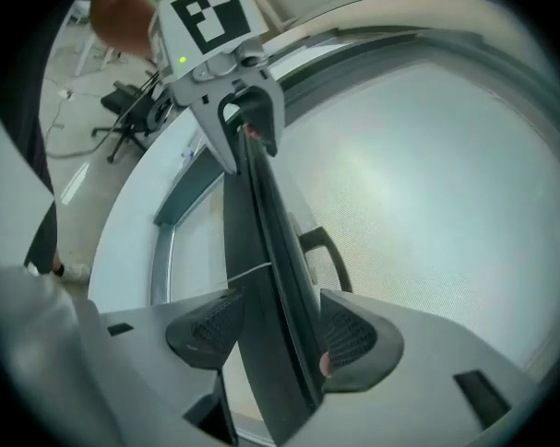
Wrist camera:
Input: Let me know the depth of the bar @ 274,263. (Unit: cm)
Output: 16.3 cm.
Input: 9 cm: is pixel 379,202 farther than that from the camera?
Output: Yes.
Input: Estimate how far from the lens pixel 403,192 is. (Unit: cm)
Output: 16.6 cm.
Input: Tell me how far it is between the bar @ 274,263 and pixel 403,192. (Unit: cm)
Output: 21.5 cm.
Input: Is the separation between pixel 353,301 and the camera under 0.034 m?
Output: No.
